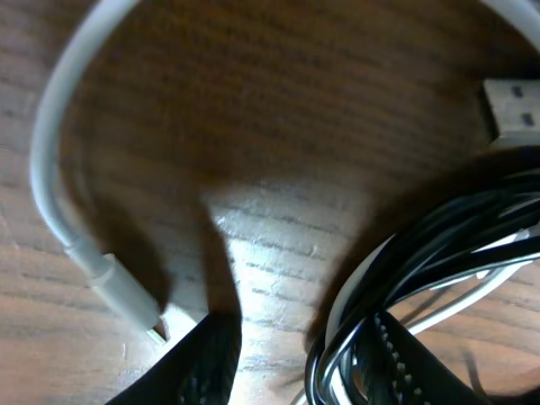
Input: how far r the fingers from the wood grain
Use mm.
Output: 55
